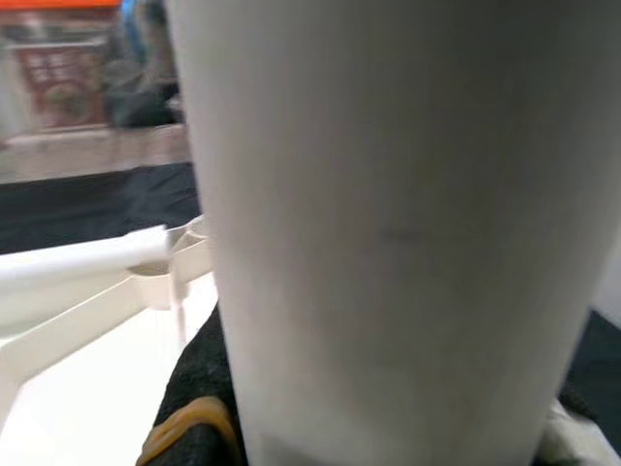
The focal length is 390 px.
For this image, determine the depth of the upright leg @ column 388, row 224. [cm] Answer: about 4.6 cm
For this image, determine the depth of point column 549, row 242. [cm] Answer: about 4.7 cm
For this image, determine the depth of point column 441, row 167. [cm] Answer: about 4.2 cm
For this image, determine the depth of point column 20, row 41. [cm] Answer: about 82.7 cm
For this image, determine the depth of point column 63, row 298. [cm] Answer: about 29.4 cm
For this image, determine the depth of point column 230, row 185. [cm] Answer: about 5.0 cm
